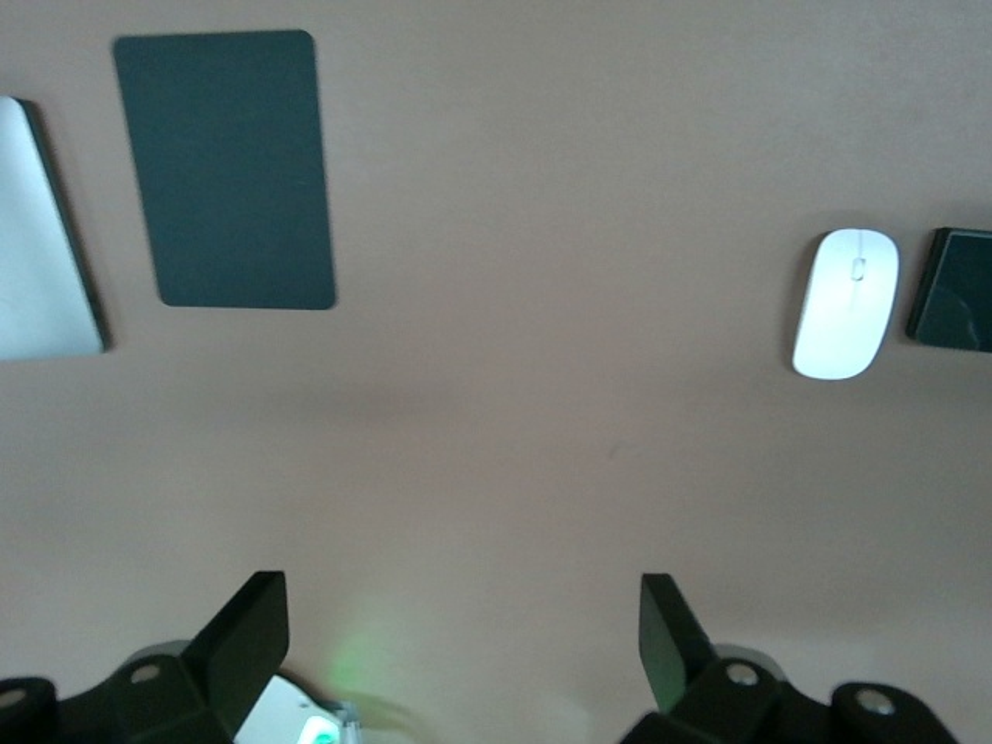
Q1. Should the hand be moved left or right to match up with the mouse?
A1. Right, judging by the image.

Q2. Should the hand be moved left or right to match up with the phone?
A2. Right, judging by the image.

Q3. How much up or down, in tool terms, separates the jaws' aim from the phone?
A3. Nudge it 103 millimeters up.

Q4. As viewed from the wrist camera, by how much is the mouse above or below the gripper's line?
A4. Looks like 93 millimeters up.

